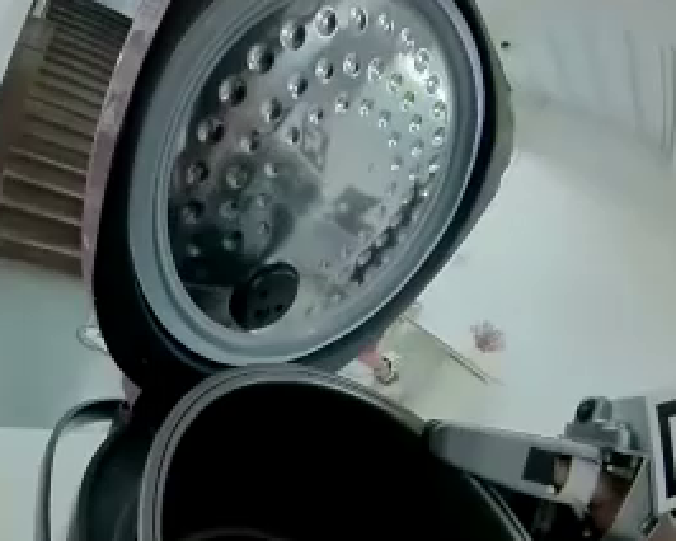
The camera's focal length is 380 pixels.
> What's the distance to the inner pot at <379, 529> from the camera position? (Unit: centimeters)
Around 18.8 cm.
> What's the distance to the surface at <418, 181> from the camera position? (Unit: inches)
The depth is 10.7 in.
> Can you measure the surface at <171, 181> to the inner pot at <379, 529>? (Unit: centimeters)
Approximately 20.4 cm.
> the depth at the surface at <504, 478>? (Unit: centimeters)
Around 20.1 cm.
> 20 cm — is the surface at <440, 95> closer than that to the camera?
no
